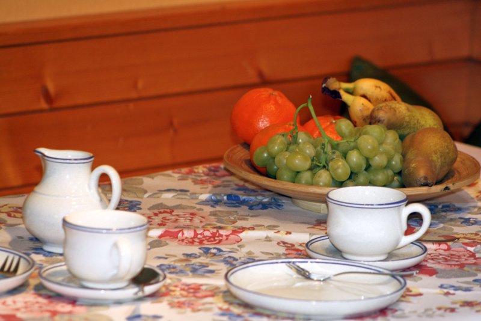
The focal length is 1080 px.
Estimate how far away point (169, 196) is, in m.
1.548
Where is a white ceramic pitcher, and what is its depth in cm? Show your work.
Location: (65, 193)
Endpoints: (32, 234), (92, 155)
Apparent size = √((92 - 32)² + (234 - 155)²) = 99 px
Actual size ≈ 11.6 cm
Depth = focal length · actual size / apparent size = 1080 · 11.6 / 99 = 126.5 cm
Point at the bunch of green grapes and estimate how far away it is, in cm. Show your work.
Location: (335, 157)
Endpoints: (252, 158), (401, 155)
Apparent size = √((401 - 252)² + (158 - 155)²) = 149 px
Actual size ≈ 19.7 cm
Depth = focal length · actual size / apparent size = 1080 · 19.7 / 149 = 142.8 cm
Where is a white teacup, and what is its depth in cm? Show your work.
Location: (371, 221)
Endpoints: (327, 221), (430, 221)
Apparent size = 430 - 327 = 103 px
Actual size ≈ 11.5 cm
Depth = focal length · actual size / apparent size = 1080 · 11.5 / 103 = 120.6 cm
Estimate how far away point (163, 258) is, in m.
1.258
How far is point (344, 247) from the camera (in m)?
1.223
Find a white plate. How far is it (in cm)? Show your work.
Location: (91, 295)
Endpoints: (41, 282), (156, 290)
Apparent size = √((156 - 41)² + (290 - 282)²) = 115 px
Actual size ≈ 11.8 cm
Depth = focal length · actual size / apparent size = 1080 · 11.8 / 115 = 110.8 cm
